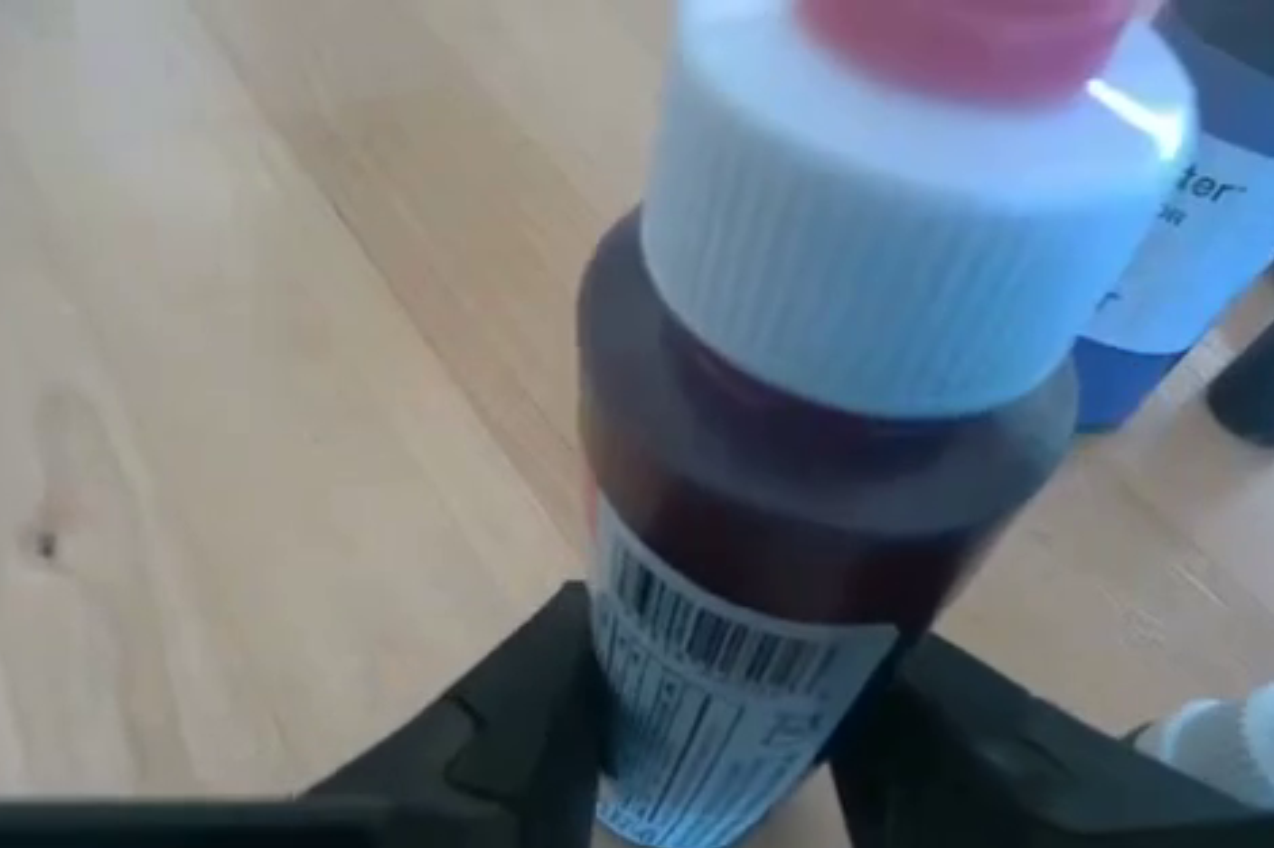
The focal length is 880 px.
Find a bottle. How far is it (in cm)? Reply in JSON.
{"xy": [852, 272], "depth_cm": 4.3}
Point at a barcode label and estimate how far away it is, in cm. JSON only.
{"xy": [733, 678], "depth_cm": 6.8}
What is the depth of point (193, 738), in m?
0.110
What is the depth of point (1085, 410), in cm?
15.5
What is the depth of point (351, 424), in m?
0.141
